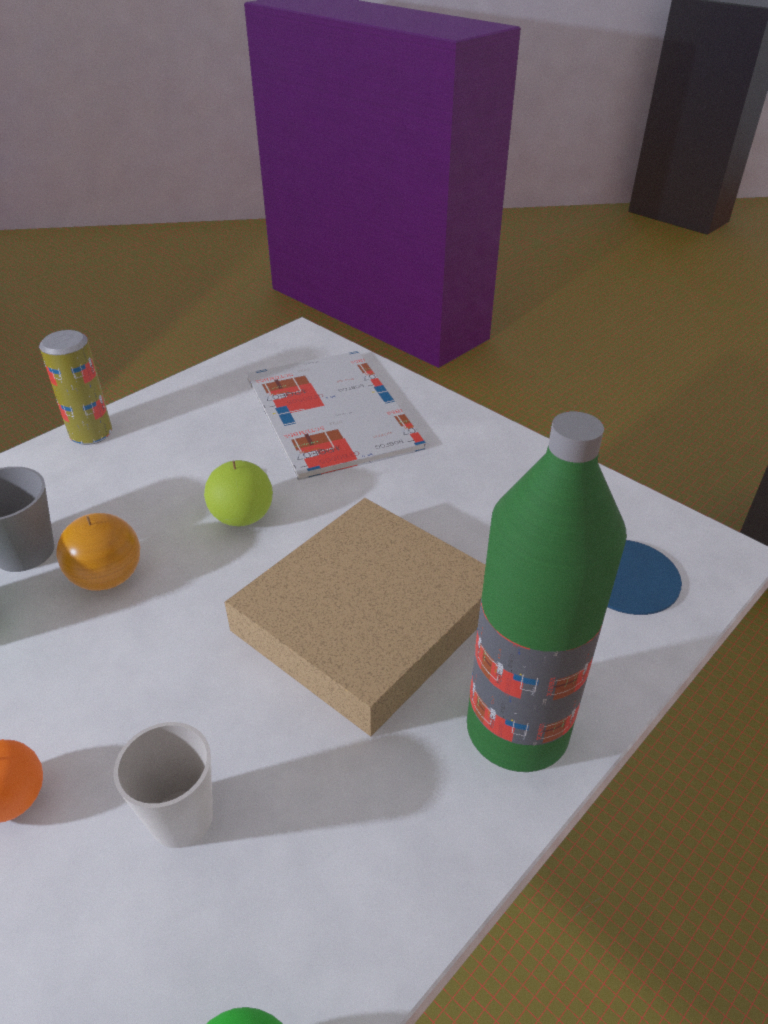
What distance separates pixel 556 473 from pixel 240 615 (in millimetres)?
355

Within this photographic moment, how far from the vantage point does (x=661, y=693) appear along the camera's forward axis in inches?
27.14

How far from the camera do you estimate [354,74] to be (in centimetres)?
204.5

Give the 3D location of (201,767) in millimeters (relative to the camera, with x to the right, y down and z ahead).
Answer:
(-138, 193, 587)

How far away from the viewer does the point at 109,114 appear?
2953 mm

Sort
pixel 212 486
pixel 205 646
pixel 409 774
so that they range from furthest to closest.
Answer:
pixel 212 486 → pixel 205 646 → pixel 409 774

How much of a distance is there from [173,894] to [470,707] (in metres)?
0.263

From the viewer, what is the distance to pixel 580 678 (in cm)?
56.6

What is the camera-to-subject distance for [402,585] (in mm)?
730

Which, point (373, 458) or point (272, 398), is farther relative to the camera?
point (272, 398)

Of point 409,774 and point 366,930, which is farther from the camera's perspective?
point 409,774

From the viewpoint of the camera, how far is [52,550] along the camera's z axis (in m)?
0.822

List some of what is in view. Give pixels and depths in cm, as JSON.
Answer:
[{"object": "bottle", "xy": [544, 600], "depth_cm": 49.8}, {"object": "cup", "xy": [165, 777], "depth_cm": 60.0}]

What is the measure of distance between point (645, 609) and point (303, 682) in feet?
1.111

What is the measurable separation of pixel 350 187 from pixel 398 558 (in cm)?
179.7

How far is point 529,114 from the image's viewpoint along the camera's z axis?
3.127 metres

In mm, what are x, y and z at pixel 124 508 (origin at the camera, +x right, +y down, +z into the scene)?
(-293, -4, 877)

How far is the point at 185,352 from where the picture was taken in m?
2.436
